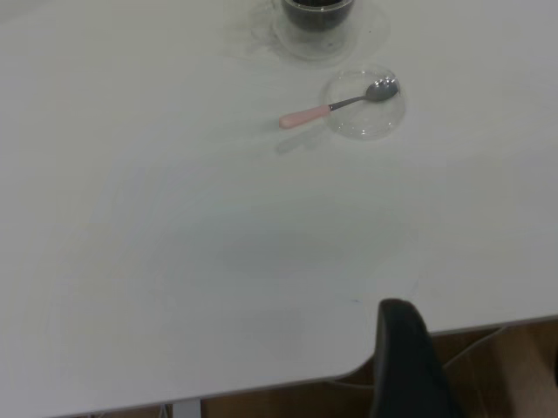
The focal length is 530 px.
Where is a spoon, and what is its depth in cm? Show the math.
Position in the image: (384, 89)
Edge pixels: (283, 127), (397, 84)
Span in the image = √((397 - 283)² + (127 - 84)²) = 122 px
True span ≈ 13.2 cm
Depth = focal length × true span / span in the image = 530 × 13.2 / 122 = 57.3 cm
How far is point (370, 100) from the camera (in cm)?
56.2
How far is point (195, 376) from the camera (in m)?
0.446
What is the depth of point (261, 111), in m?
0.562
